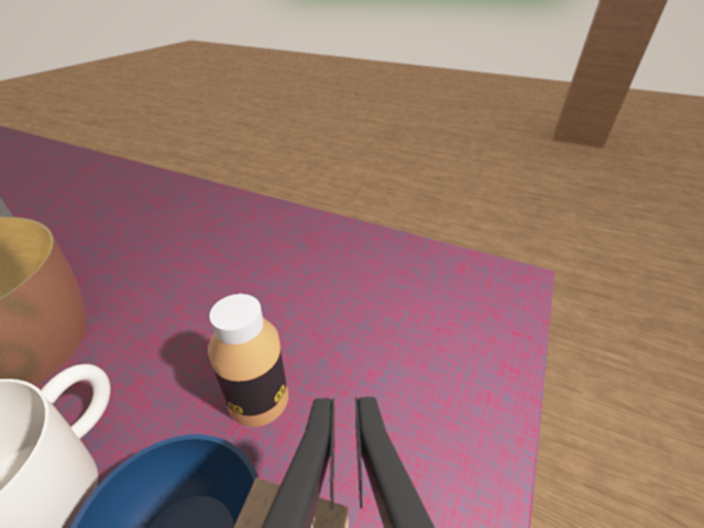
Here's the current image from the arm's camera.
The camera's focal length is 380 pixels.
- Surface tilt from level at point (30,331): 87°
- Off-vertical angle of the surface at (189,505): 90°
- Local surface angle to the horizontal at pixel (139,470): 78°
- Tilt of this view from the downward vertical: 51°
